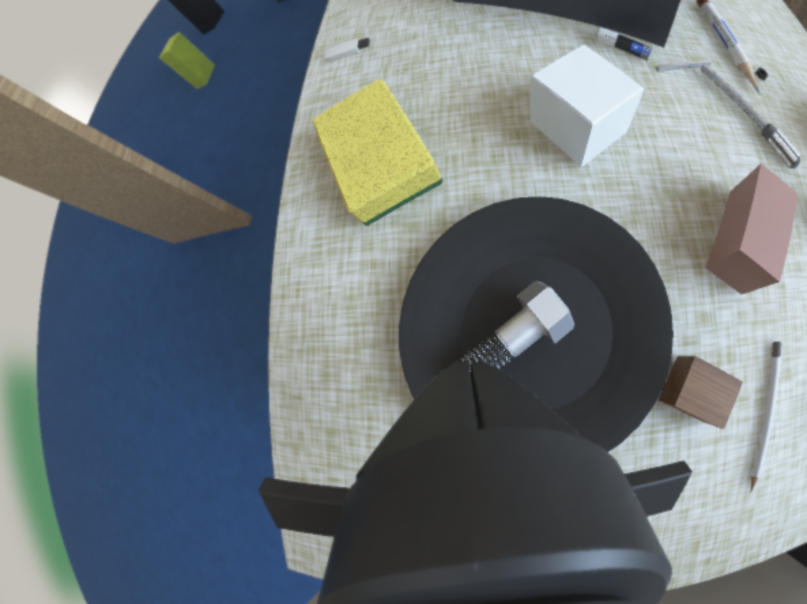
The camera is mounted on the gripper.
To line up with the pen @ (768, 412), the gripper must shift right.
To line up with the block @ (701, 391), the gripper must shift right.
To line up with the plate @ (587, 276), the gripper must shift right.
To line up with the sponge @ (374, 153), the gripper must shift left.
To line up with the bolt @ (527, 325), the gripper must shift right.
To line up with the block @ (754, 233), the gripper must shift right.
